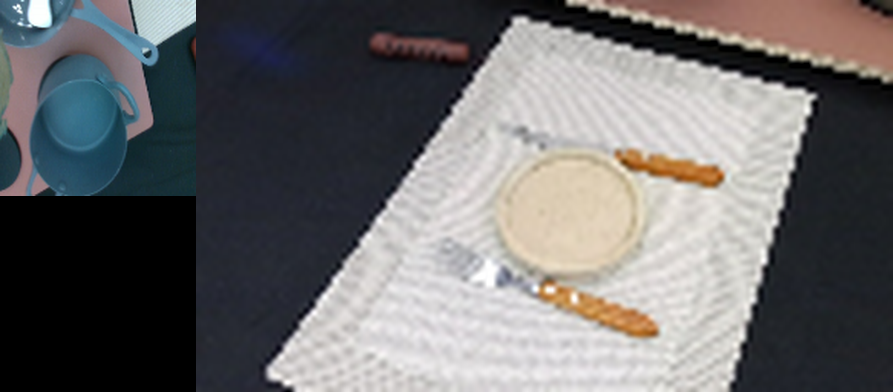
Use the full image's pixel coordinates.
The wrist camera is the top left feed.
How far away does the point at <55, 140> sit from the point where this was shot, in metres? 0.28 metres
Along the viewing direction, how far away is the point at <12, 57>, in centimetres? 26 centimetres
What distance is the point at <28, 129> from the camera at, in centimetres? 29 centimetres
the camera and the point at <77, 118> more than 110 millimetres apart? yes
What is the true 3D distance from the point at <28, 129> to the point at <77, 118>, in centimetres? 8 centimetres
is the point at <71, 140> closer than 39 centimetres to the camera yes
